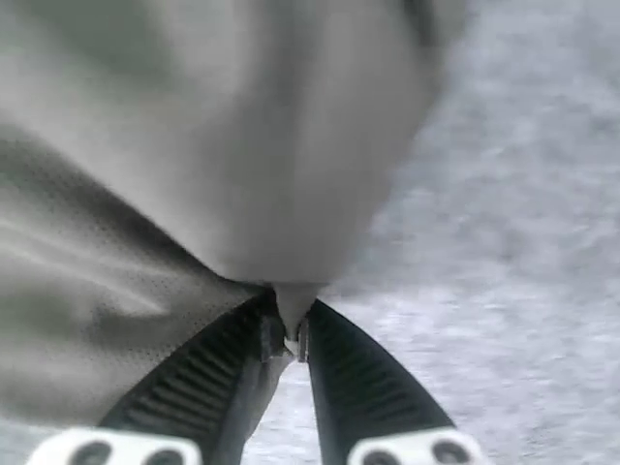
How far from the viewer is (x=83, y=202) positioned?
0.111m

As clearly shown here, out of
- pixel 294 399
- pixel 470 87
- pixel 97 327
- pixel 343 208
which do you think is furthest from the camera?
pixel 294 399

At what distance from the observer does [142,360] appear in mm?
133

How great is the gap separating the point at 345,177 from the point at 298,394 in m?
0.089

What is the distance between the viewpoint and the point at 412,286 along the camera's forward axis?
0.119 m

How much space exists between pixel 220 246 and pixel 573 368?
0.117m

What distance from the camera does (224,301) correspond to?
0.436 feet

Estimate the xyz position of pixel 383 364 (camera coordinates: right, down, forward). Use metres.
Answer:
(0.014, 0.029, 0.097)

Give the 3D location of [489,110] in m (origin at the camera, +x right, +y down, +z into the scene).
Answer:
(0.034, -0.024, 0.088)

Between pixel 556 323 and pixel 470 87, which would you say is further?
pixel 556 323

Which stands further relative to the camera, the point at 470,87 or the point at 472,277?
the point at 472,277

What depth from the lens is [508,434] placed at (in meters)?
0.166

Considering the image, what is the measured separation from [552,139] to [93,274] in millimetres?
122

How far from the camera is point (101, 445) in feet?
0.235

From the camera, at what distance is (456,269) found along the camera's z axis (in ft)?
0.376

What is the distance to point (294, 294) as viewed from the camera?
0.122 m
